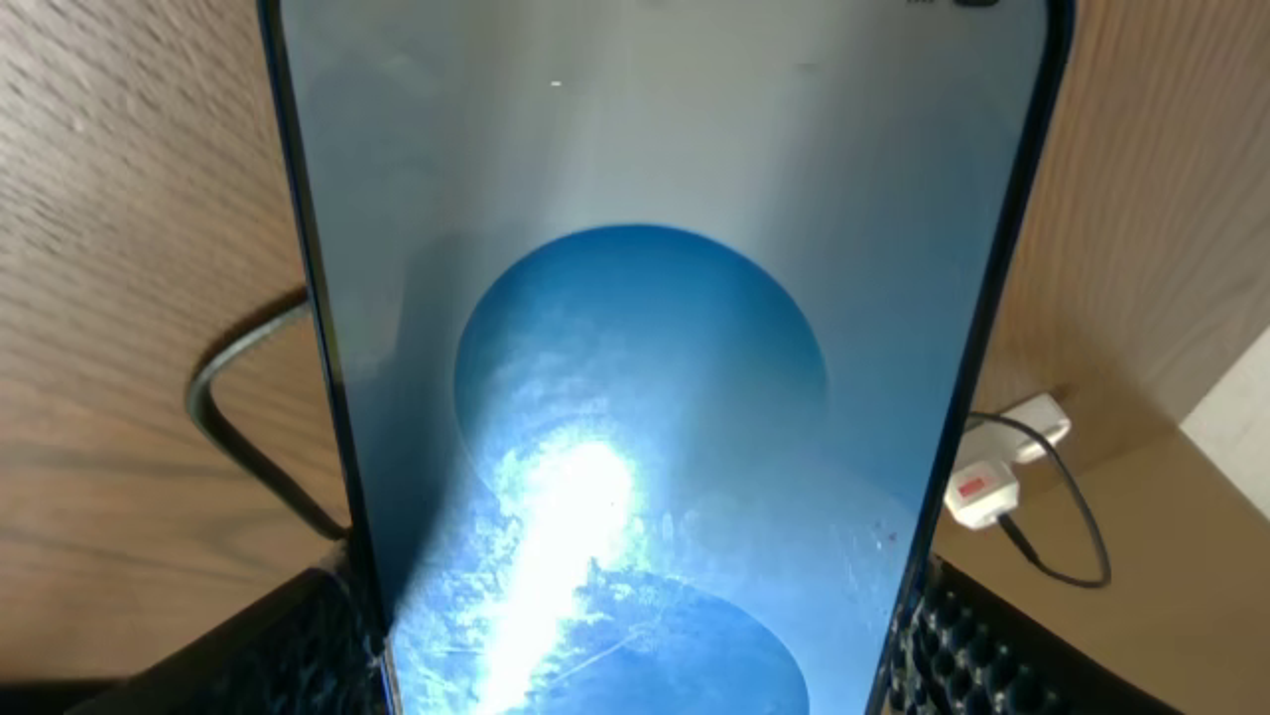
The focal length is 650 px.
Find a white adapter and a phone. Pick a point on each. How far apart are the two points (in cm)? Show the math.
White adapter: pixel (981, 495), depth ≈ 44.7 cm
Phone: pixel (659, 205), depth ≈ 6.9 cm
Offset in the image plane ≈ 26.1 cm
Depth offset = 44.7 − 6.9 = 37.8 cm
Distance = √(offset in the image plane² + depth offset²) = √(26.1² + 37.8²) = 45.9 cm
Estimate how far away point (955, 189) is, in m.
0.067
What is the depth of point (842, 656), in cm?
8.9
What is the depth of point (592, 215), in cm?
7.0
